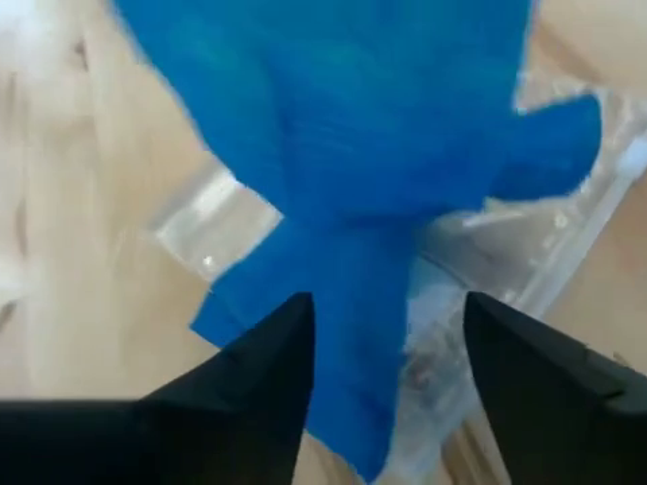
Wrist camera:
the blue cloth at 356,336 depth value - 14.9 cm
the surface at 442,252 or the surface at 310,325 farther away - the surface at 442,252
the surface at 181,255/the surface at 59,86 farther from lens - the surface at 59,86
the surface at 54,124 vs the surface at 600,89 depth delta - 9.5 cm
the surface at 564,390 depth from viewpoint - 6.3 cm
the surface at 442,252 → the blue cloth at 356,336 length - 4.4 cm
